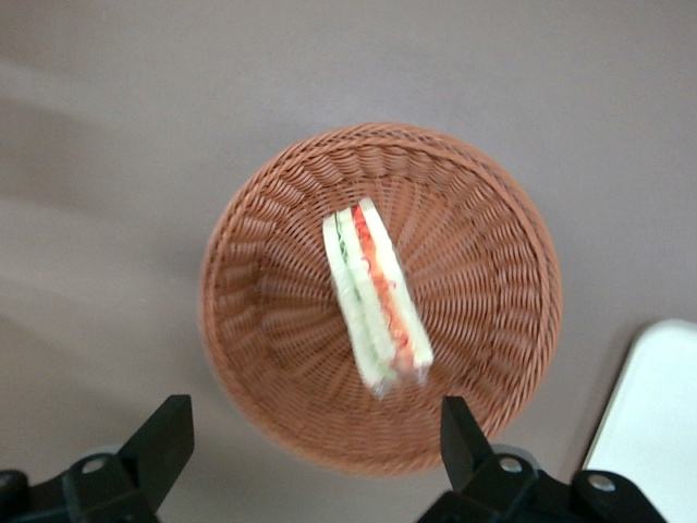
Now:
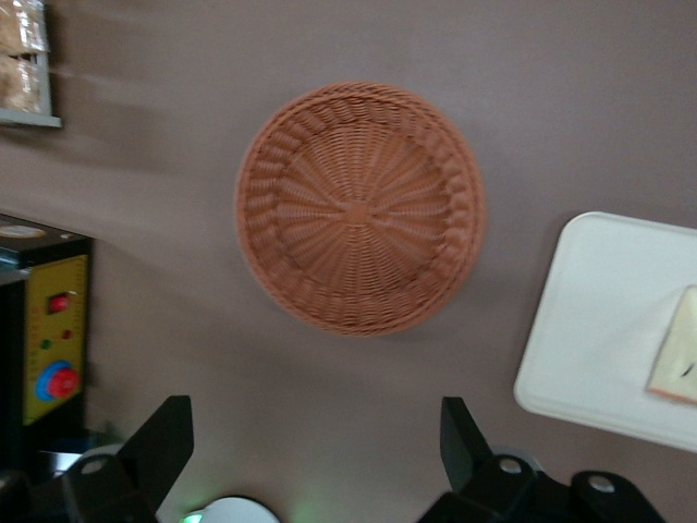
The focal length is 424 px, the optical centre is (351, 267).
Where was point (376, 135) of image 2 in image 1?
[412, 199]
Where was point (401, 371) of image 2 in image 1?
[409, 511]
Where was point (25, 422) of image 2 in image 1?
out of view
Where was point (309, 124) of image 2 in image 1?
[323, 174]
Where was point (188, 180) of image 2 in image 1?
[129, 228]
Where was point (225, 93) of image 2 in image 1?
[200, 113]
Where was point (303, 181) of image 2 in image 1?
[302, 249]
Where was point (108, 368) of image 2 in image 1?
out of view
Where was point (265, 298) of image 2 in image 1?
[226, 403]
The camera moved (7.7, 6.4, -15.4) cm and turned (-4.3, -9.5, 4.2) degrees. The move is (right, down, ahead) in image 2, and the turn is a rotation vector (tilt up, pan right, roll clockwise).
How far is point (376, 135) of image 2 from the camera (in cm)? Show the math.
Same point in image 1: (412, 199)
Lens distortion: small
With the camera's turn undone = (412, 199) rotated by (4.3, 9.5, -4.2) degrees = (481, 155)
Shift in x = 481 - 376 = 105 px
Pixels from centre = 481 - 351 = 130 px
Depth = (focal length * move right - pixels from centre * move ahead) / shift = (424 * 7.7 - 130 * (-15.4)) / 105 = (3264.8 - (-2002)) / 105 = 5266.8 / 105 = 50.2 cm
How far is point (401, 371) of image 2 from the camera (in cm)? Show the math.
Same point in image 1: (409, 511)
Lens distortion: small
With the camera's turn undone = (409, 511) rotated by (4.3, 9.5, -4.2) degrees = (496, 472)
Shift in y = 472 - 371 = 101 px
Pixels from centre = 472 - 267 = 205 px
Depth = (focal length * move down - pixels from centre * move ahead) / shift = (424 * 6.4 - 205 * (-15.4)) / 101 = (2713.6 - (-3157)) / 101 = 5870.6 / 101 = 58.1 cm
